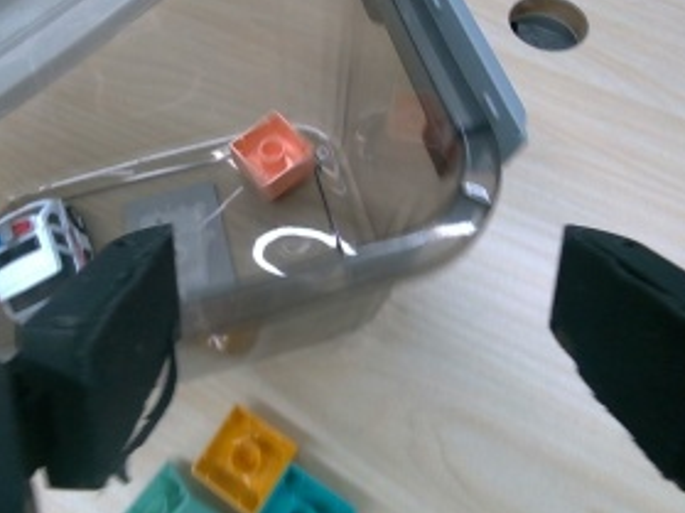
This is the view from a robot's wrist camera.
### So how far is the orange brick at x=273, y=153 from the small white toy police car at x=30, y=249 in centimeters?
Looks like 12.3 centimeters.

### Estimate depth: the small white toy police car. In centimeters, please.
Roughly 23.5 centimeters.

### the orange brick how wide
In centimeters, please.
3.8 centimeters wide.

